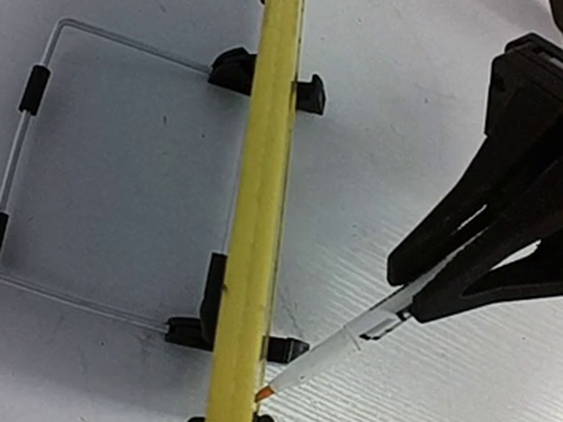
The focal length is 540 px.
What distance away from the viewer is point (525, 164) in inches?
6.52

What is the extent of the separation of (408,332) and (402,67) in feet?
0.638

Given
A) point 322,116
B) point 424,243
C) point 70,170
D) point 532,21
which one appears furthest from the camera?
point 532,21

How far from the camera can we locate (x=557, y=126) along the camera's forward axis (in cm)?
16.4

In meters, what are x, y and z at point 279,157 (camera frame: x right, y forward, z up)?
(0.000, 0.074, 0.007)

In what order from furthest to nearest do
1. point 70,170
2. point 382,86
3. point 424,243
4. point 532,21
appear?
point 532,21 > point 382,86 > point 70,170 > point 424,243

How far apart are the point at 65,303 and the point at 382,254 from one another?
0.190m

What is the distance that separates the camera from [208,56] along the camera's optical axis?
330 mm

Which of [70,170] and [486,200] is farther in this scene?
[70,170]

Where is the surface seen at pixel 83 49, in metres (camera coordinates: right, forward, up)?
(-0.119, 0.300, 0.096)

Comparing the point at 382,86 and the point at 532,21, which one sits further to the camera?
the point at 532,21

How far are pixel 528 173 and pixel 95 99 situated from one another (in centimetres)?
23.4

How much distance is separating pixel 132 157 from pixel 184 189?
34 millimetres

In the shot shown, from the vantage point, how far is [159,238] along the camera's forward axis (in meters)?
0.285

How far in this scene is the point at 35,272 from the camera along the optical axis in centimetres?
25.5

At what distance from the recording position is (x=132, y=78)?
307mm

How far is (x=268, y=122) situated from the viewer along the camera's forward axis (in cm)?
7.5

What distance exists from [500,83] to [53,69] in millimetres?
241

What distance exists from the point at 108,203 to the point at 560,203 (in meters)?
0.220

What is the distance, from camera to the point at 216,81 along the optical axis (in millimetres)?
323

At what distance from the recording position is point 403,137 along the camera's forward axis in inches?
14.56

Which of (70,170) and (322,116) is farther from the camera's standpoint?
(322,116)

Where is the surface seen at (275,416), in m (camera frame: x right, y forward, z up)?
(-0.002, 0.280, -0.112)
